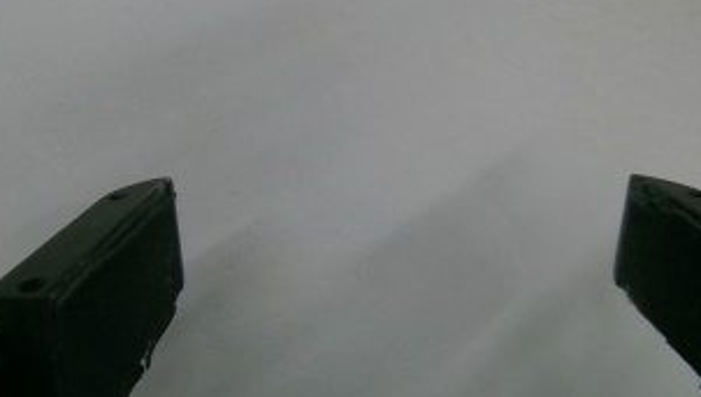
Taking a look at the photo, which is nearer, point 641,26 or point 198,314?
point 198,314

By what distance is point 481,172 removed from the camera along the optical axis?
132 millimetres

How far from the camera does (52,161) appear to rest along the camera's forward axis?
123mm

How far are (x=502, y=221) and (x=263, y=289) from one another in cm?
6.1

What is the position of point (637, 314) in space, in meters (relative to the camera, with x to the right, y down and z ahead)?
(0.068, 0.027, 0.120)

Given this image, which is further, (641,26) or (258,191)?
(641,26)

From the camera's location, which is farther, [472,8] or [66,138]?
[472,8]

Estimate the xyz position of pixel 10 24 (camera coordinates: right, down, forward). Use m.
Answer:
(-0.096, -0.049, 0.138)

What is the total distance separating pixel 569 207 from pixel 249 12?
4.14 inches

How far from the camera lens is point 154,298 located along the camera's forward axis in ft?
0.26

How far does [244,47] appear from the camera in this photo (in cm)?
14.1

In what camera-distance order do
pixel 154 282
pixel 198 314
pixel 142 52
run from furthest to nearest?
pixel 142 52
pixel 198 314
pixel 154 282

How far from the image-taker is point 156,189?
0.08m

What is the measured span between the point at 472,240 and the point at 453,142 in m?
0.03

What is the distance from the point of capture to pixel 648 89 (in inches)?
5.80

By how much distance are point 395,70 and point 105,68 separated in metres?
0.08

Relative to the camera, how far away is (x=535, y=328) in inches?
4.61

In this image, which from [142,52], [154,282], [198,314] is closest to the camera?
[154,282]

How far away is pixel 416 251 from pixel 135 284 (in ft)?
0.22

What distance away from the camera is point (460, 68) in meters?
0.14

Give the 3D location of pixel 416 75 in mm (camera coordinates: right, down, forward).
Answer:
(19, -35, 143)

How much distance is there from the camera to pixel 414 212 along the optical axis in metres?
0.13

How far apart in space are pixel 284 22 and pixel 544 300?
103mm
